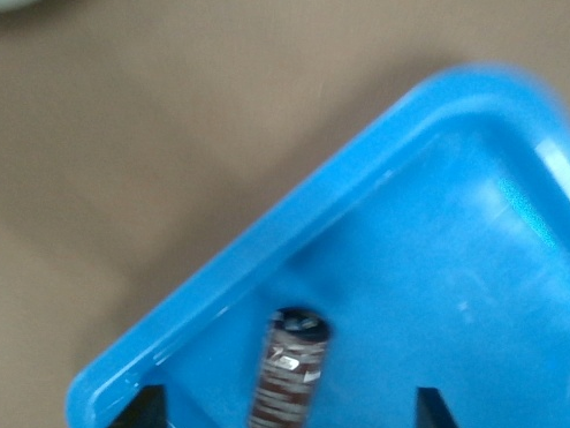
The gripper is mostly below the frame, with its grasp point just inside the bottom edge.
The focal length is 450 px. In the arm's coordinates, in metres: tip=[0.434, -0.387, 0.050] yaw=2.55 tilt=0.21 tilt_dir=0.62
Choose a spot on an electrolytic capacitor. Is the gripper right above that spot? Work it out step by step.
Electrolytic capacitor: pixel (289, 376)
Spot straight below the gripper: (302, 358)
Error right in the image ~ -0.006 m
Error up in the image ~ -0.009 m
Image right, in the arm's axes = (cos(yaw), sin(yaw)) = (cos(2.55), sin(2.55)) = (-0.830, 0.558)
Image up, in the arm's axes = (-sin(yaw), cos(yaw)) = (-0.558, -0.830)
Move = error right * image right + error up * image up = -0.006 * (-0.830, 0.558) + (-0.009) * (-0.558, -0.830) = (0.010, 0.004) m
Target = tip + move = (0.434, -0.387) + (0.010, 0.004) = (0.444, -0.383) m
Distance to move = sqrt(0.010**2 + 0.004**2) = 0.011 m
Lined up (within 0.02 m)? 0.011 < 0.02, so yes
